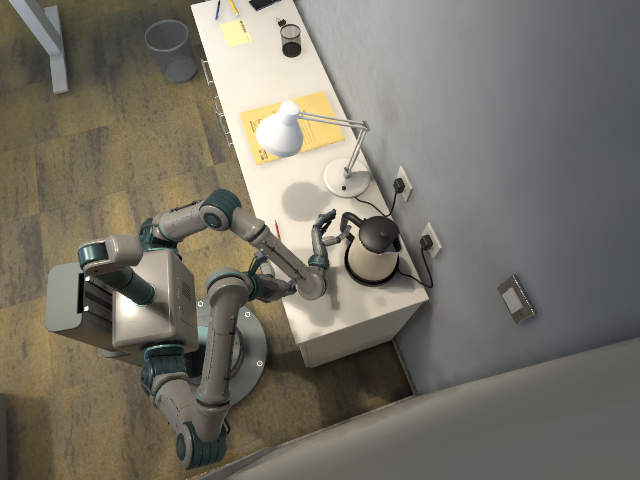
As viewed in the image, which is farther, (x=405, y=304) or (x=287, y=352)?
(x=287, y=352)

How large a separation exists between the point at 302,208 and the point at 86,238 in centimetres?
146.4

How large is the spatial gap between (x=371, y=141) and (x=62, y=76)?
7.673 feet

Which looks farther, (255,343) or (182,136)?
(182,136)

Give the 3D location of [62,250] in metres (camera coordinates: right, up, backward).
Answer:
(-1.391, -0.057, -2.252)

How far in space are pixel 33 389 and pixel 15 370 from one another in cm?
14.0

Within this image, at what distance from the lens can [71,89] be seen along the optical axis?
270.3cm

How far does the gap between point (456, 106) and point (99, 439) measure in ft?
6.606

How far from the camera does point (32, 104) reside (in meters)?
2.654

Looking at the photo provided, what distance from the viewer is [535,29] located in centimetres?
60.2

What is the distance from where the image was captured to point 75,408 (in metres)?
1.934

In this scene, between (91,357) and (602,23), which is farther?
(91,357)

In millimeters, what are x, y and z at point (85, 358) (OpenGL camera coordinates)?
(-1139, -575, -2024)

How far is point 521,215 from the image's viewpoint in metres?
0.766

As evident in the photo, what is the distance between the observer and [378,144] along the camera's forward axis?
1.409 m

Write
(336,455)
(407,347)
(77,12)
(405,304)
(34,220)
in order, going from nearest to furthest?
(336,455) < (405,304) < (407,347) < (34,220) < (77,12)

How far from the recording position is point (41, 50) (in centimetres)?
284.2

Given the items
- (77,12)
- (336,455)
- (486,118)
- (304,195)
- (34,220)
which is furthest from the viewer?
(77,12)

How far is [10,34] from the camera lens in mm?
2904

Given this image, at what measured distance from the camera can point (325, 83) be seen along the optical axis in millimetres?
1700

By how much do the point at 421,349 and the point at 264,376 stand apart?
780 mm

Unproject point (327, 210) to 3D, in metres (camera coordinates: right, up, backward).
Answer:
(0.026, 0.104, -1.467)

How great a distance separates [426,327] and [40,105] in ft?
8.901
